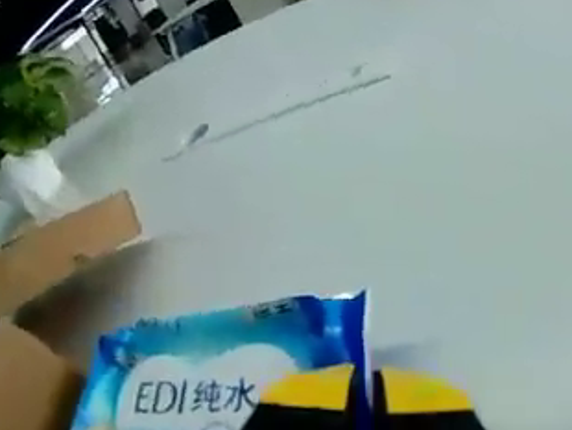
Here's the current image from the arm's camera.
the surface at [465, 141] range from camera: 24.6 centimetres
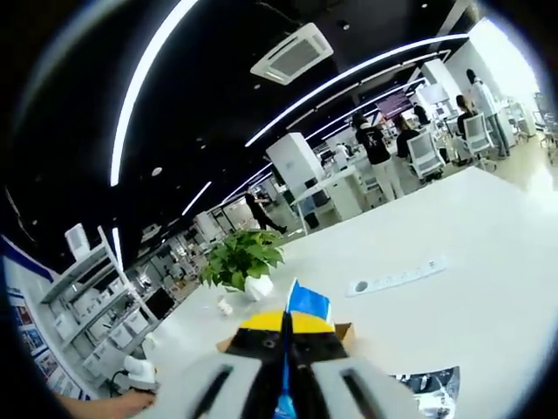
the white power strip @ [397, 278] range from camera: 42.1 centimetres
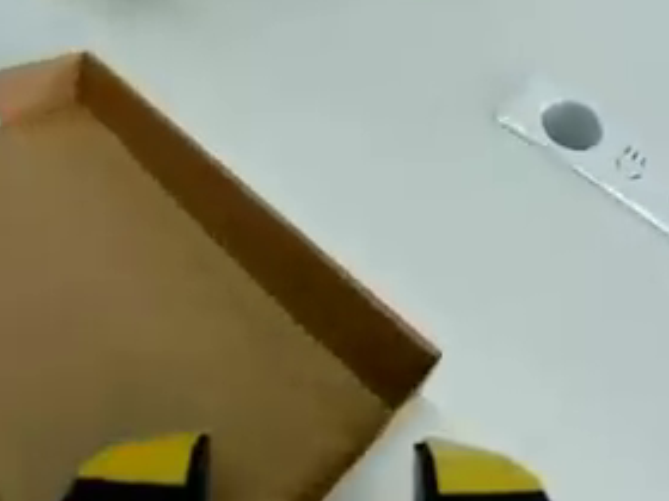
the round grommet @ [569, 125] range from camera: 28.6 centimetres
